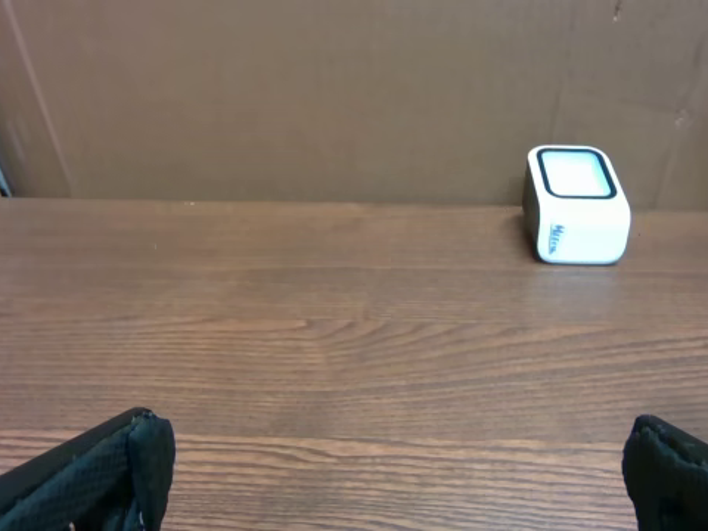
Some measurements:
Q: distance camera the spot at pixel [58, 191]
Report lengths in millimeters.
A: It's about 729 mm away.
Q: distance camera the spot at pixel [59, 124]
Report lengths in millimeters.
A: It's about 673 mm away.
Q: distance camera the spot at pixel [440, 438]
Report lengths in millimeters.
A: It's about 299 mm away.
Q: distance camera the spot at pixel [158, 344]
Report lengths in millimeters.
A: It's about 394 mm away.
Q: distance camera the spot at pixel [9, 220]
Report lengths in millimeters.
A: It's about 614 mm away.
